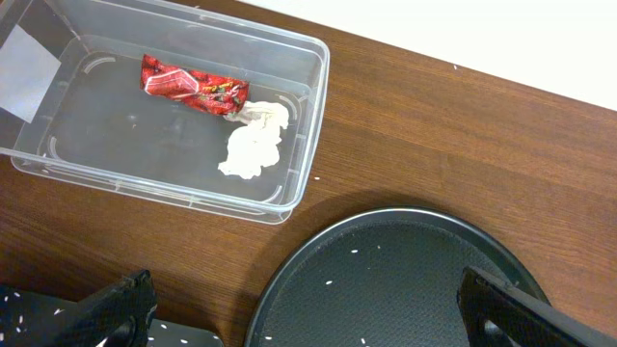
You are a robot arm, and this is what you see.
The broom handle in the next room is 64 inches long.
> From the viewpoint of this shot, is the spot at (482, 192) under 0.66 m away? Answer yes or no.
Yes
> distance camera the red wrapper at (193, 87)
The depth is 0.382 m.
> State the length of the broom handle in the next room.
The broom handle is 64 inches long.
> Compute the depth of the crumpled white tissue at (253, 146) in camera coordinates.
It's 0.363 m away.
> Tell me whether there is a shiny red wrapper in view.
Yes, there is.
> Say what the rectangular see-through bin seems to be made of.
It seems to be made of clear plastic.
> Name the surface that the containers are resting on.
A brown wood-grain tabletop.
